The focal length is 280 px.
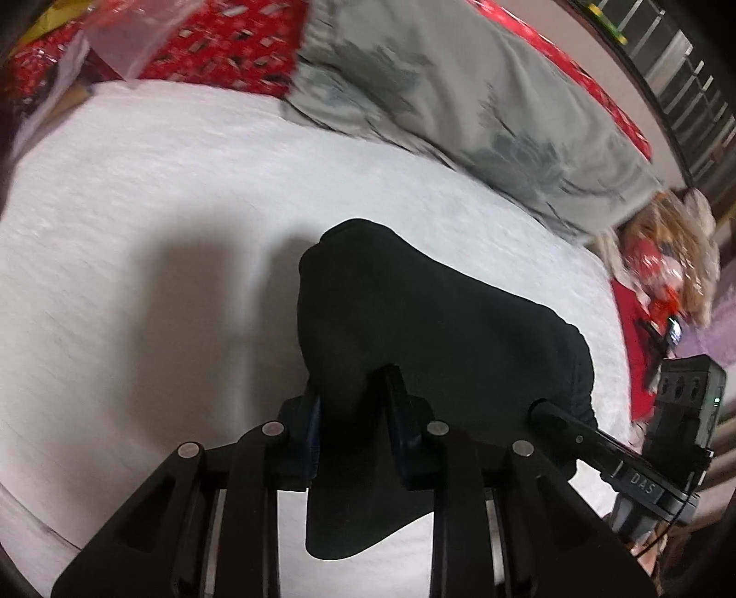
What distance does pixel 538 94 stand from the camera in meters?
0.234

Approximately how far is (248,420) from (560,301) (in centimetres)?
41.5

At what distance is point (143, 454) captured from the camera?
12.5cm

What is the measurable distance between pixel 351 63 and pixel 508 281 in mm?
331

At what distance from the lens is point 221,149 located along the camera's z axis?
25.0cm

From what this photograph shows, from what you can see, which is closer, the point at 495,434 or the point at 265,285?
the point at 495,434

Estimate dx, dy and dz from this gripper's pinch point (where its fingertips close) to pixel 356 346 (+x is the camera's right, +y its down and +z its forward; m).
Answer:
(0.000, -0.017, -0.018)

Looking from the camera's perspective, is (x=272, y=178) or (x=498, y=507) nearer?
(x=498, y=507)

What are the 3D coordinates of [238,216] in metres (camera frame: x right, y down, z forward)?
(-0.101, -0.073, 0.221)

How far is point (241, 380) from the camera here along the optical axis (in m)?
0.171

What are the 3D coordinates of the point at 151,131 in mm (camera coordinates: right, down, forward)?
(-252, -209, 234)

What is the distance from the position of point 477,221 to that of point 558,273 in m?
0.179

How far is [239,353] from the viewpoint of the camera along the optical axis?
177mm

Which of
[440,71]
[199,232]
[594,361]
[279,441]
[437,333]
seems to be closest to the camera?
[279,441]

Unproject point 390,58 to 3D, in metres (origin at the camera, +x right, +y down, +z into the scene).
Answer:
(0.040, -0.281, 0.237)

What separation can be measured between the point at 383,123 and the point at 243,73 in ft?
0.860

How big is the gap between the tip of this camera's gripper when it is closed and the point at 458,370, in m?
0.051

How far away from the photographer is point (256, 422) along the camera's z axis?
0.533 ft

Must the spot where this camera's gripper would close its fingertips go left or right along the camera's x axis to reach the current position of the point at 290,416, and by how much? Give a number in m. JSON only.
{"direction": "left", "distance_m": 0.020}

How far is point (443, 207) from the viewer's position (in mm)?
317

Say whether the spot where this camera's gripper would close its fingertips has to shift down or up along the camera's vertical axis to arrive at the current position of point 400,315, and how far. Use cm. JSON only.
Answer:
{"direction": "up", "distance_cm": 2.9}

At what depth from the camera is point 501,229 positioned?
13.66 inches

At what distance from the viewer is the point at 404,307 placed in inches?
4.98

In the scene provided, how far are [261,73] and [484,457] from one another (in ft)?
1.745

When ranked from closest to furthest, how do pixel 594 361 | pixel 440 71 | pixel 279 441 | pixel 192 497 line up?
pixel 192 497 < pixel 279 441 < pixel 440 71 < pixel 594 361

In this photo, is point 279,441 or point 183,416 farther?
point 183,416

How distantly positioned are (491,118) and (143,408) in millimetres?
464
